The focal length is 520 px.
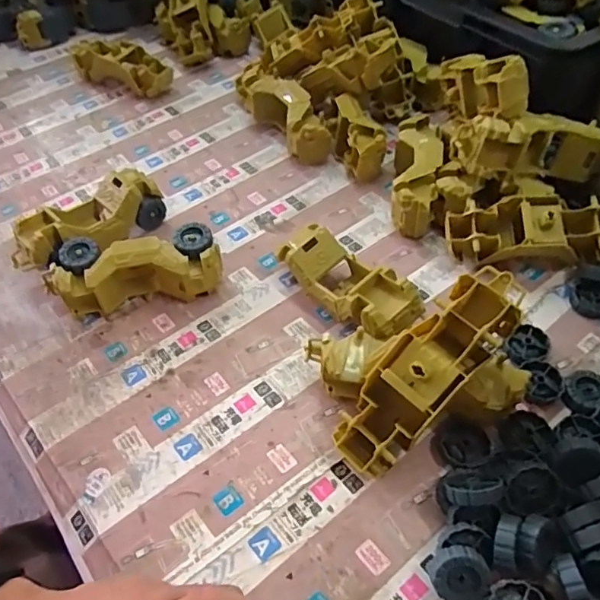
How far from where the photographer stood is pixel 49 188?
2.198ft

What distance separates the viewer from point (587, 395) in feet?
1.506

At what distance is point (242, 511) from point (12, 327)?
313mm

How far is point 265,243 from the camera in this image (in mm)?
597

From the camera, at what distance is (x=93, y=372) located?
478mm

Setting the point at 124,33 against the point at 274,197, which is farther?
the point at 124,33

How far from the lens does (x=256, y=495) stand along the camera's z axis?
15.73 inches

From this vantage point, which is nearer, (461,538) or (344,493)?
(461,538)

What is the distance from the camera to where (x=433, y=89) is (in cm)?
75.0

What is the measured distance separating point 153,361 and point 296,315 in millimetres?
147

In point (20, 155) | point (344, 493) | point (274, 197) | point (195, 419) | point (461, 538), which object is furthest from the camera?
point (20, 155)

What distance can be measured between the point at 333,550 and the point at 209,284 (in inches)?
10.84

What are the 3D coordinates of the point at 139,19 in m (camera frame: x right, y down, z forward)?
(-0.295, -0.499, 0.986)

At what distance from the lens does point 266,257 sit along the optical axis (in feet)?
1.899

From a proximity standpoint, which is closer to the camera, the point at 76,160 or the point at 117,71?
the point at 76,160

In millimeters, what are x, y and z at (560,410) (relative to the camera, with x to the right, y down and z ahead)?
(220, 97, 456)

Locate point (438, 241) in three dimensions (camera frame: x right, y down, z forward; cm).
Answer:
(14.8, -5.9, 59.6)

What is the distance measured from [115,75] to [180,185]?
0.296 meters

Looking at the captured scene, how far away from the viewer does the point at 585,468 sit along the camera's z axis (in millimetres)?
388

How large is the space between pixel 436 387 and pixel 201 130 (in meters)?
0.537

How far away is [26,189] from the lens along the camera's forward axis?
672 mm

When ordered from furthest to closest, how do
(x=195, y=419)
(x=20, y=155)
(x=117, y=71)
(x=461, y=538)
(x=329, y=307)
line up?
(x=117, y=71), (x=20, y=155), (x=329, y=307), (x=195, y=419), (x=461, y=538)

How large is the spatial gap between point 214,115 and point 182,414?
1.629ft
